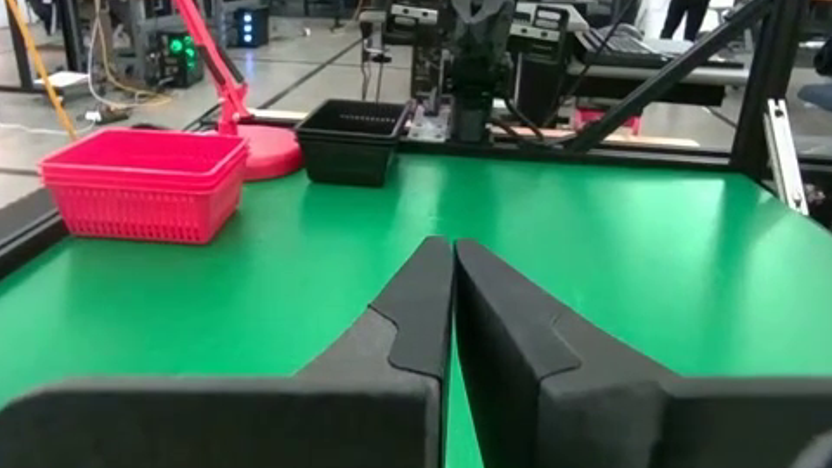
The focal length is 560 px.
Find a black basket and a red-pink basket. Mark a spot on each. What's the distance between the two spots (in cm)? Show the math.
Black basket: at (338, 139), depth ≈ 60.5 cm
Red-pink basket: at (143, 184), depth ≈ 46.0 cm
Gap across the image ≈ 15.2 cm
Depth gap = 60.5 - 46.0 = 14.5 cm
Distance = √(gap across the image² + depth gap²) = √(15.2² + 14.5²) = 21.0 cm
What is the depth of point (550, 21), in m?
0.57
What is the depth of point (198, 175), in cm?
45.6
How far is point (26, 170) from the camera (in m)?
2.77
